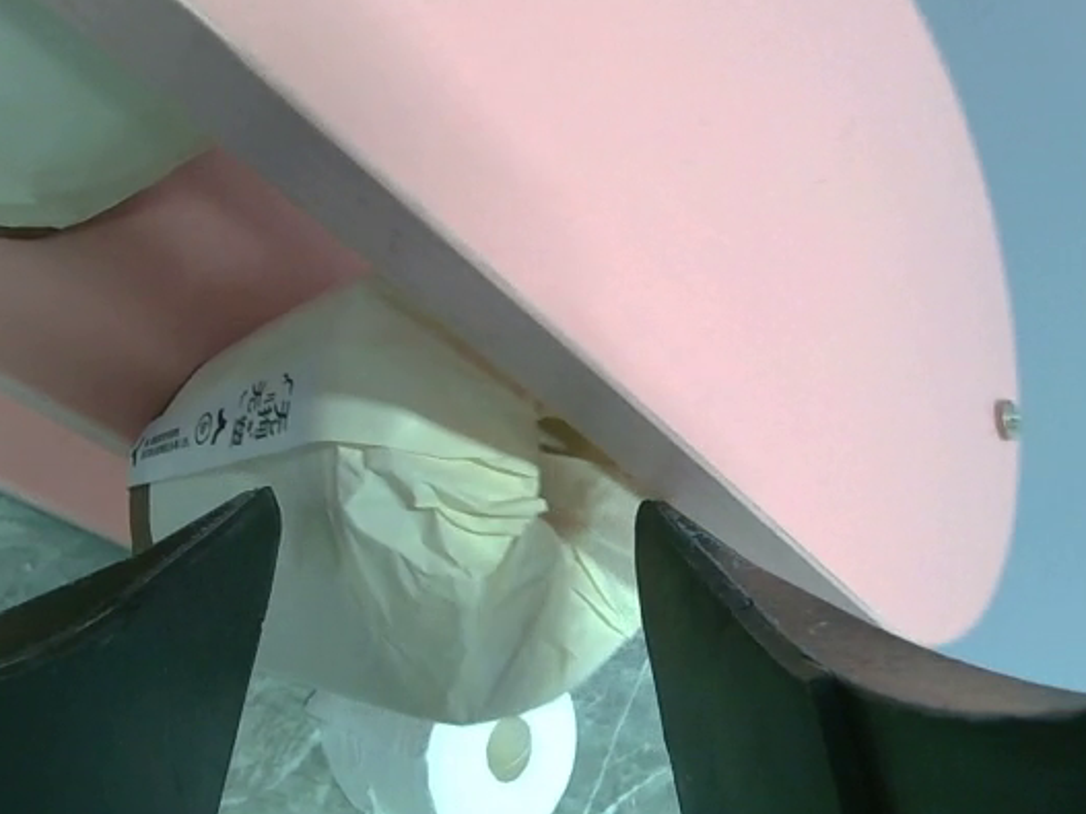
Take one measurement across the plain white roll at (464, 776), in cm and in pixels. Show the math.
Physical size: about 13.6 cm
Opposite edges: (334, 775), (569, 777)
Size in the image = sqrt((569 - 334)^2 + (777 - 775)^2) = 235 px
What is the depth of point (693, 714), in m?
0.107
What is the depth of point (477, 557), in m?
0.152
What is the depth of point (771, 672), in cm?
7.8
